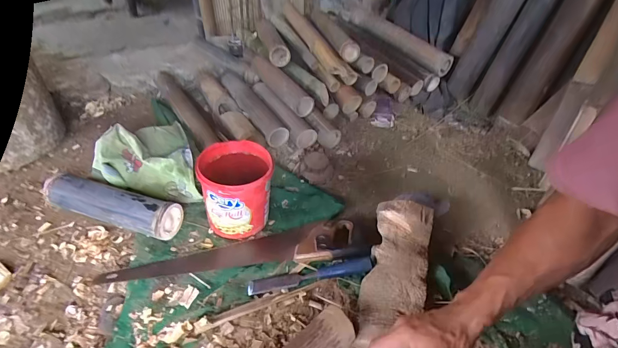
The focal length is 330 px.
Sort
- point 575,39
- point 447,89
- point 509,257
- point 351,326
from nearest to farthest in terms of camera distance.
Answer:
point 509,257 → point 351,326 → point 575,39 → point 447,89

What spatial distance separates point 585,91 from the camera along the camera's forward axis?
0.80 meters

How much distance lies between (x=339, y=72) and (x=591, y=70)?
59.8cm

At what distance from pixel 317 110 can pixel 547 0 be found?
0.70m

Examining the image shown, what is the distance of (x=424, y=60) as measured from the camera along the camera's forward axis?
117.2 cm

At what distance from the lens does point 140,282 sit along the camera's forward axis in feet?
1.90

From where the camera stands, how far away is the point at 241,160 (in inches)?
27.48

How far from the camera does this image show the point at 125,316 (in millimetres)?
545

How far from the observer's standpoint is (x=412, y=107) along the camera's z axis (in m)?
1.11

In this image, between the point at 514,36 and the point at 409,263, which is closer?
the point at 409,263

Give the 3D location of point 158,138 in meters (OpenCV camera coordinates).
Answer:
(-0.348, -0.082, 0.766)

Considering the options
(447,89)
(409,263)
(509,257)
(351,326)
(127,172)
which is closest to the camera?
(509,257)

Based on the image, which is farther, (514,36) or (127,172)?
(514,36)

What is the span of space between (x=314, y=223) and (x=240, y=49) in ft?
2.42

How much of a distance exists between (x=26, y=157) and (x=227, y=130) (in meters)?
0.46

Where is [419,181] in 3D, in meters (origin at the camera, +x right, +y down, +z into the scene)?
(0.283, 0.019, 0.851)

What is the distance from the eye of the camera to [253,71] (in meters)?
1.05

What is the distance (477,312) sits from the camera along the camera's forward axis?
381 mm

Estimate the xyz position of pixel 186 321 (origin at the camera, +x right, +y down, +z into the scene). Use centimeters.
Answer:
(-20.3, 24.3, 54.9)

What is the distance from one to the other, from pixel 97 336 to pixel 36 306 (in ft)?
0.44

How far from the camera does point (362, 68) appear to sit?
3.372 ft

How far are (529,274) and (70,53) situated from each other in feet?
7.11
